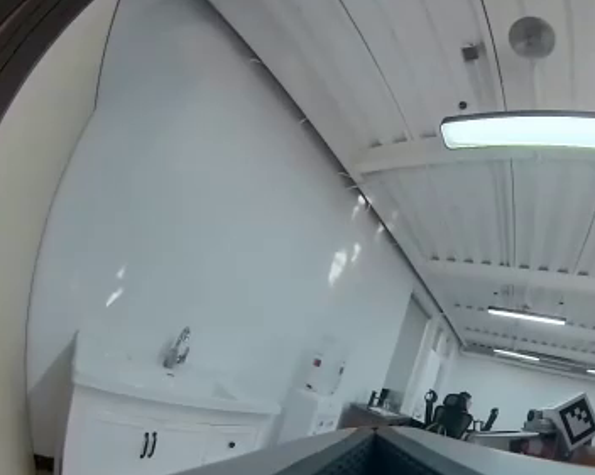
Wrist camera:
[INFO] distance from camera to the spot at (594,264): 1.60 m
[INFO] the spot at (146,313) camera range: 1.37 m
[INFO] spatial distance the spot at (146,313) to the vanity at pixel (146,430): 0.64 m
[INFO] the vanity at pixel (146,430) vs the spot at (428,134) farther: the spot at (428,134)
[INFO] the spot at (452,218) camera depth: 2.45 m
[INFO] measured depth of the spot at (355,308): 2.60 m
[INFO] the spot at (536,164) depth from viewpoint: 1.42 m
